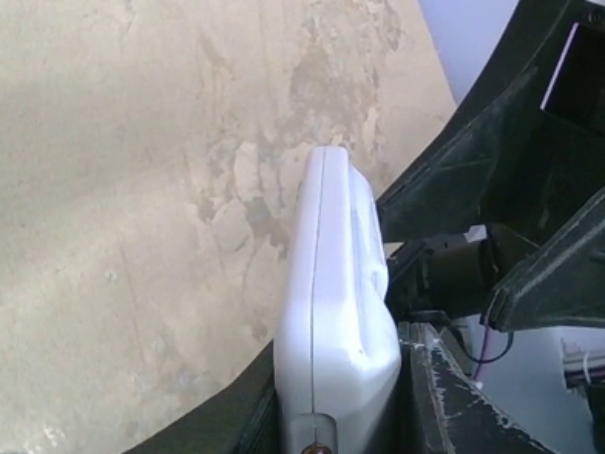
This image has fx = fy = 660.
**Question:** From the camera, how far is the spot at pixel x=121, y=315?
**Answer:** 34.3 cm

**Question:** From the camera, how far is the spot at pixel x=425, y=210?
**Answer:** 22.6 cm

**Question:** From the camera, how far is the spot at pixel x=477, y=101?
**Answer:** 22.9 cm

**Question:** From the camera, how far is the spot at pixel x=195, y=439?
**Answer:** 8.5 cm

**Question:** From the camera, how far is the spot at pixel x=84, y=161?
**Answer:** 34.8 cm

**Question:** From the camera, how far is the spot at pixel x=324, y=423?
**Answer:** 10.5 cm

